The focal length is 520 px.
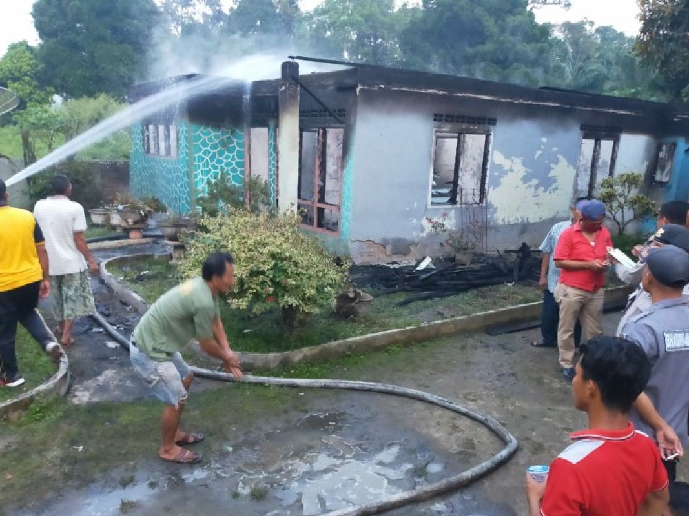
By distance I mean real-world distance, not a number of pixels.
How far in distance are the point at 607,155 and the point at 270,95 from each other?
838 centimetres

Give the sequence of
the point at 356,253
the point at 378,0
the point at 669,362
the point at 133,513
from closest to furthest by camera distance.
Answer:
1. the point at 669,362
2. the point at 133,513
3. the point at 356,253
4. the point at 378,0

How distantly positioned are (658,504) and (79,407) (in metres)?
4.64

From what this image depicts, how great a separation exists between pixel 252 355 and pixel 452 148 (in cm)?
1235

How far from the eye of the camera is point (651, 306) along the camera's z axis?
2.72 meters

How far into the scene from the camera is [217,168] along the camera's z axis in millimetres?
12926

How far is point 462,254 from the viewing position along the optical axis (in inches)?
396

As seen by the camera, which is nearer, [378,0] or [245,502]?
[245,502]

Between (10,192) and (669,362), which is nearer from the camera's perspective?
(669,362)

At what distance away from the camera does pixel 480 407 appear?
518 centimetres

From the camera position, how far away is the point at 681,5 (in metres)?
12.8

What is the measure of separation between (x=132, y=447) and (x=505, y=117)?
946 centimetres

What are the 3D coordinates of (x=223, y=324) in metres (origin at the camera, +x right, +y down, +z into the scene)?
(-1.55, 0.85, 6.59)

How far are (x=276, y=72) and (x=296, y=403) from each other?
402 inches

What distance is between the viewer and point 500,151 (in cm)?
1096

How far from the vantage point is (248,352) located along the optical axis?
575cm

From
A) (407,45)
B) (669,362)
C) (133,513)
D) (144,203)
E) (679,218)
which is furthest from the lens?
(407,45)

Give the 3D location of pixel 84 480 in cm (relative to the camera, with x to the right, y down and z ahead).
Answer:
(-192, 165, 379)

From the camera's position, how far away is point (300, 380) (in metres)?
5.32

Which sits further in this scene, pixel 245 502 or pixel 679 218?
pixel 679 218

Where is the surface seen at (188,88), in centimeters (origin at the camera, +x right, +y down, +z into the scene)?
(-365, -396, 1202)

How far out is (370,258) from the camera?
32.1 feet

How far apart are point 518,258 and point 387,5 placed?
38.0 metres
